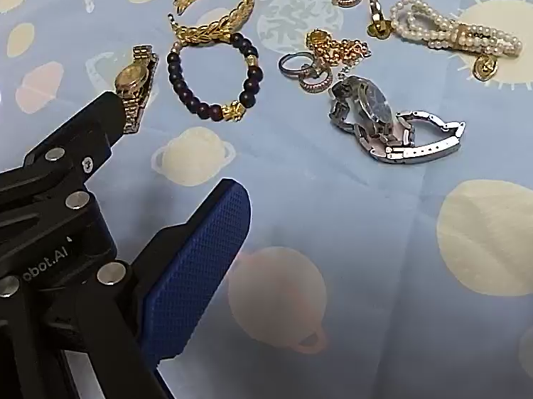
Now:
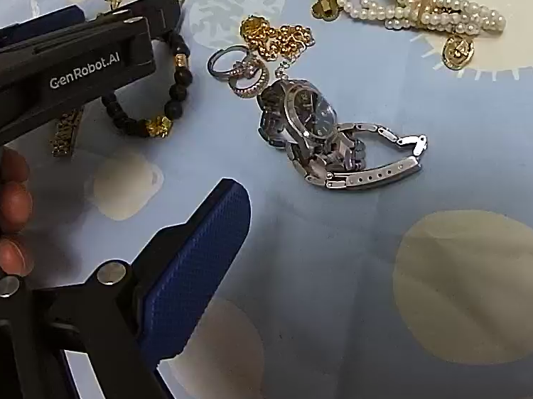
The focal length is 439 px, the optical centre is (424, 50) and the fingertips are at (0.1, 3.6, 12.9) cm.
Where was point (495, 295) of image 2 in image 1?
[516, 243]
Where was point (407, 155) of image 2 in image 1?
[450, 136]
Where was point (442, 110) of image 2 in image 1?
[474, 108]
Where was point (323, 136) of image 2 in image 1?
[383, 121]
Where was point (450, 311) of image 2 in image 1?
[482, 254]
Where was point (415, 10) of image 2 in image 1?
[454, 34]
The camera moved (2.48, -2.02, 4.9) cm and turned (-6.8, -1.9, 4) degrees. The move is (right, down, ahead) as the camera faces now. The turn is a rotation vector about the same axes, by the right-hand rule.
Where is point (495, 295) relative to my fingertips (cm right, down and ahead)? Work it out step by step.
In image 1: (516, 243)
Lens distortion: too large to triangulate
Depth by eye ≈ 11.7 cm
Right of the camera ≈ 2.2 cm
Down from the camera ≈ 7.5 cm
From the fingertips = (right, down, depth) - fingertips = (2.2, 7.5, 11.7) - (0.1, 3.6, 12.9) = (2.1, 3.9, -1.2) cm
Between the fingers? no
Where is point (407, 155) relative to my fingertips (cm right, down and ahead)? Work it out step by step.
In image 1: (450, 136)
Lens distortion: small
Without the rotation = (450, 136) rotated by (6.8, 1.9, -4) degrees = (468, 81)
Shift in y = 81 - 155 = -74 px
Pixels from centre = 81 - 50 = 31 px
Depth = (focal length · move down - pixels from centre · move ahead) / shift = (439 · (-2.02) - 31 · 4.9) / (-74) = (-886.78 - 151.9) / (-74) = -1038.68 / (-74) = 14.0 cm
Right of the camera = (x - centre x) · depth / focal length = (407 - 424) · 14.0 / 439 = -0.5 cm
Down from the camera = (y - centre y) · depth / focal length = (155 - 50) · 14.0 / 439 = 3.3 cm
From the fingertips = (right, down, depth) - fingertips = (-0.5, 3.3, 14.0) - (0.1, 3.6, 12.9) = (-0.6, -0.3, 1.1) cm
Between the fingers? maybe
